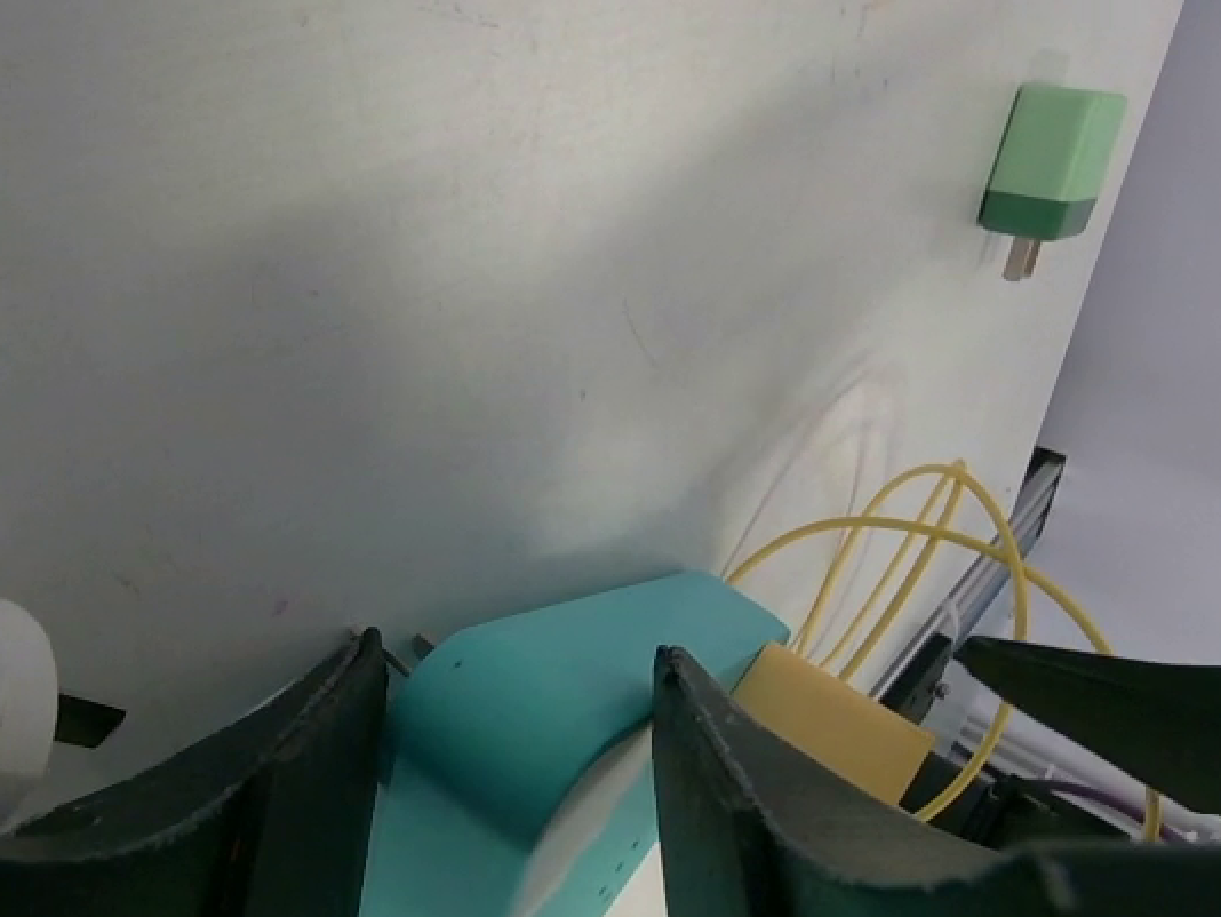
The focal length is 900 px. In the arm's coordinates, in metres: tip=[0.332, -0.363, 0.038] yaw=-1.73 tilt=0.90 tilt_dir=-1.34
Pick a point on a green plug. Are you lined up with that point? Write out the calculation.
Green plug: pixel (1050, 170)
Spot straight below the gripper: (521, 660)
Gap right in the picture ≈ 0.254 m
Gap up in the picture ≈ 0.046 m
Picture right, in the arm's axes = (cos(yaw), sin(yaw)) = (cos(-1.73), sin(-1.73)) = (-0.159, -0.987)
Picture up, in the arm's axes = (-sin(yaw), cos(yaw)) = (0.987, -0.159)
Move = gap right × picture right + gap up × picture up = 0.254 × (-0.159, -0.987) + 0.046 × (0.987, -0.159) = (0.005, -0.258) m
Target = tip + move = (0.332, -0.363) + (0.005, -0.258) = (0.337, -0.621) m
Distance to move = √(0.005² + (-0.258)²) = 0.258 m
Lined up (within 0.02 m)? 0.258 ≥ 0.02, so no
